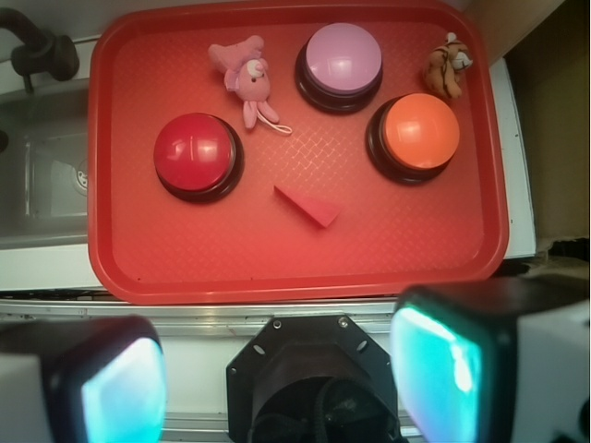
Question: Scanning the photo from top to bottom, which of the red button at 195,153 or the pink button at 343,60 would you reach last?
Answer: the red button

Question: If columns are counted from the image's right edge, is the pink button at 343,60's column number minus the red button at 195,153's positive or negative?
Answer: negative

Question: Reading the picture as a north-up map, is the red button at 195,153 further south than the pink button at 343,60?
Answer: yes

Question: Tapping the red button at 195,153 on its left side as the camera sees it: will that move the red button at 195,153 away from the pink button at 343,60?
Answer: no

